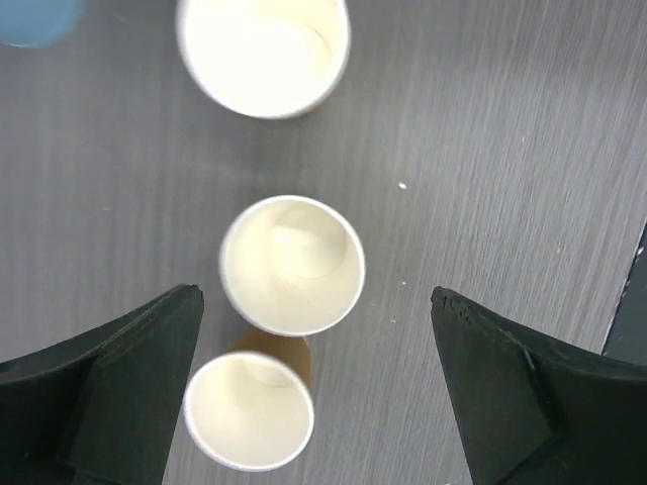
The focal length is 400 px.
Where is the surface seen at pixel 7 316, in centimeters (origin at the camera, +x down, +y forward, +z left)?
(6.8, 37.0, 29.9)

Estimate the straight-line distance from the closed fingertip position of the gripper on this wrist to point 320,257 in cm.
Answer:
18.0

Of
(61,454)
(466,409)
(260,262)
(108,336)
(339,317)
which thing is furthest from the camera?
(260,262)

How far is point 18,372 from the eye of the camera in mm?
69

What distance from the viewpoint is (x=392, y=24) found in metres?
0.295

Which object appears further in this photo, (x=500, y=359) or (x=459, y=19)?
(x=459, y=19)

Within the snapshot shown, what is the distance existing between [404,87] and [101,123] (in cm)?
24.9

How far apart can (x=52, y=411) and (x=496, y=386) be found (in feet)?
0.302

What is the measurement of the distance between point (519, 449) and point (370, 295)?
25.2cm

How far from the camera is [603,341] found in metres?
0.327

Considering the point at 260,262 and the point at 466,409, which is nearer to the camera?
the point at 466,409

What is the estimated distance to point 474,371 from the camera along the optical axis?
0.355ft

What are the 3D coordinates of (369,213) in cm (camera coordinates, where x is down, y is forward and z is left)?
(-2.5, 32.3, -3.6)

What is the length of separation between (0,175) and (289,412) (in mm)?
322

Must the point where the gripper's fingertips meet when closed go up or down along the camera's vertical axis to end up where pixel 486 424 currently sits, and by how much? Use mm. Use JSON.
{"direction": "down", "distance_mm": 28}

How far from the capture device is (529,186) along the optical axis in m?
0.308

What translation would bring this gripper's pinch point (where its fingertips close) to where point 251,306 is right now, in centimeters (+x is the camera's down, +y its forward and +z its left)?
(2.1, 10.0, 4.3)

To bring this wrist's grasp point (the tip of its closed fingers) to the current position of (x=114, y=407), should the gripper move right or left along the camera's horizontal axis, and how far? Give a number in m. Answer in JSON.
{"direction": "left", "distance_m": 0.042}

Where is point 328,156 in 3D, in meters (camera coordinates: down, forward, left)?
(-0.071, 0.317, -0.003)

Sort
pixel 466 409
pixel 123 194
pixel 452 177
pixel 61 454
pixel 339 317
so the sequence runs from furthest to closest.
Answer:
pixel 123 194 > pixel 452 177 > pixel 339 317 > pixel 466 409 > pixel 61 454

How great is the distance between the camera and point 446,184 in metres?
0.313

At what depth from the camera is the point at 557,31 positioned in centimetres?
28.6

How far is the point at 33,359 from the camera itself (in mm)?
79

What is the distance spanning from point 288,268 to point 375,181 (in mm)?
101

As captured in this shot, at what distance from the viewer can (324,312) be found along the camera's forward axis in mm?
262

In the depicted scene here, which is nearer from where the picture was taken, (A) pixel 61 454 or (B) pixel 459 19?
(A) pixel 61 454

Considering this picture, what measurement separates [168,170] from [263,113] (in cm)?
15.3
